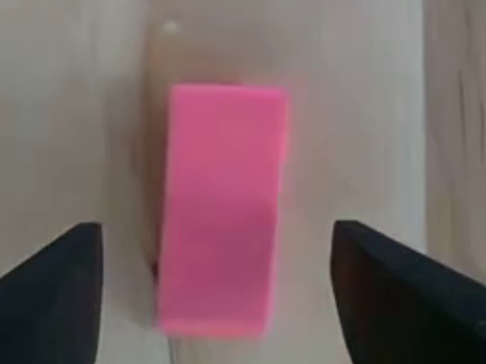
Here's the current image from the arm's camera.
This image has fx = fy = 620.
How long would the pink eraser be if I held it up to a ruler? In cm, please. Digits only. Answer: 4.7
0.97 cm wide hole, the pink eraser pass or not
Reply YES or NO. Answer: NO
